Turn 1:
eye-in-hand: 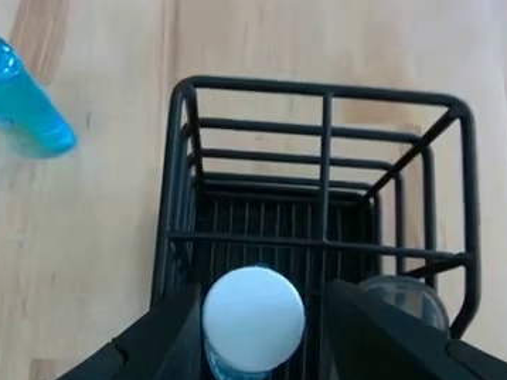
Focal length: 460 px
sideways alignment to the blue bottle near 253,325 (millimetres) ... left: 6
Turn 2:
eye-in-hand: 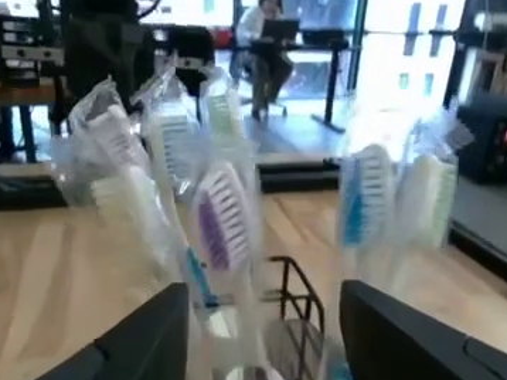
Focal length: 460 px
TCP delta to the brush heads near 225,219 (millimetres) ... left: 12; up: 12; forward: 25
